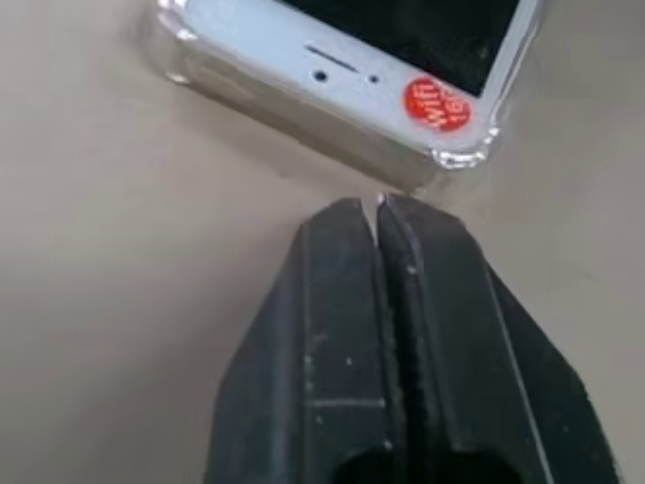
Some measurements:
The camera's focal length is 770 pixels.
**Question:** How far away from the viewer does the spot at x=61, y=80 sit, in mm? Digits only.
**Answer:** 110

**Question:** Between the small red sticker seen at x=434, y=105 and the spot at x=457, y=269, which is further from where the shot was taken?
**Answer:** small red sticker seen at x=434, y=105

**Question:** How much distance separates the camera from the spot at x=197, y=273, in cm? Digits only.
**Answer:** 9.9

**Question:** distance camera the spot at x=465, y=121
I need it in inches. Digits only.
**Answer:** 4.5

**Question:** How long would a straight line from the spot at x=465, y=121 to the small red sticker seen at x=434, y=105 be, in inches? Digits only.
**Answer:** 0.2

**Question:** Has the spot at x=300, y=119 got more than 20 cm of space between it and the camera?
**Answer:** No

